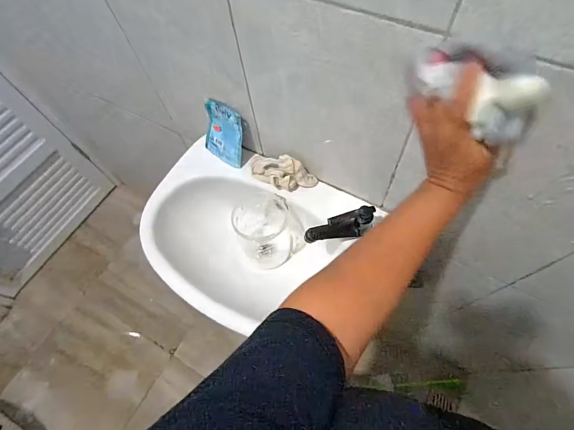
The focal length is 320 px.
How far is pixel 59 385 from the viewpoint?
1355 mm

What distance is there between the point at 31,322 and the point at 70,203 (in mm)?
481

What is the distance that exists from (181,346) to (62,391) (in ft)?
1.802

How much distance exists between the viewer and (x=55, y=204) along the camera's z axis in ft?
4.463

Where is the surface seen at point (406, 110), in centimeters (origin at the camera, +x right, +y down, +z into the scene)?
(13.6, -12.0, 36.2)

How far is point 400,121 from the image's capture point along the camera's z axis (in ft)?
1.248

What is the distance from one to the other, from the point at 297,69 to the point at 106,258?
156.6cm

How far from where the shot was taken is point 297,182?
583mm

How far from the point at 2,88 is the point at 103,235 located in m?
0.745

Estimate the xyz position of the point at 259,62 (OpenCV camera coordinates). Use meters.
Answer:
(-0.036, -0.204, 0.427)

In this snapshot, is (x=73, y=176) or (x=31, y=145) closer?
(x=31, y=145)

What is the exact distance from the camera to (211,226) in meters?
0.625

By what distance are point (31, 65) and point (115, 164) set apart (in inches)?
20.35

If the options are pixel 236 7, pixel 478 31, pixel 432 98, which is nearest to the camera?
pixel 478 31

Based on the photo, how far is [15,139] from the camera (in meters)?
1.111

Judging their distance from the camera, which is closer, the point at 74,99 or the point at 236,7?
the point at 236,7

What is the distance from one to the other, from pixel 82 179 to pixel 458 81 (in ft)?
5.030

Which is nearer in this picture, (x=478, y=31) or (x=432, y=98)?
(x=478, y=31)

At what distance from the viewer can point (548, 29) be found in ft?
0.762

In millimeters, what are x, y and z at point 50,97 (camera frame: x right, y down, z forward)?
(-850, -427, 1182)

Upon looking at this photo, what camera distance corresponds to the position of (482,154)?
0.312 meters

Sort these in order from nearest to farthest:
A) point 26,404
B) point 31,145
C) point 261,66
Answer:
point 261,66, point 31,145, point 26,404

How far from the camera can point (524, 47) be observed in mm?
246
